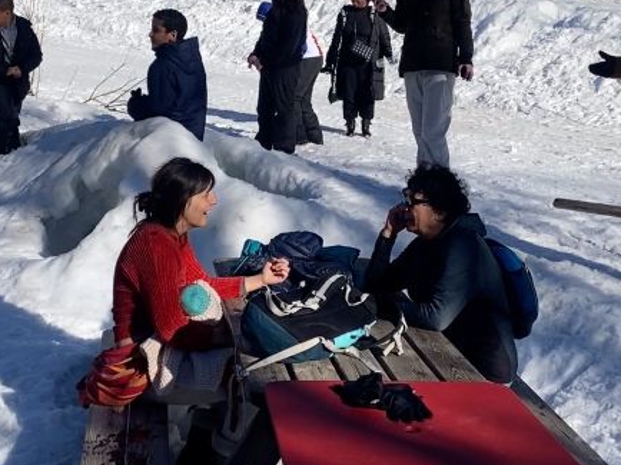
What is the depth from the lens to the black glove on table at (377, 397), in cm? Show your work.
Edges: (337, 384), (431, 418)
True size parallel to the image plane ≈ 27.2 cm
Size in the image = √((431 − 337)² + (418 − 384)²) = 100 px
Focal length ≈ 1130 px
Depth = focal length × true size / size in the image = 1130 × 27.2 / 100 = 307.4 cm
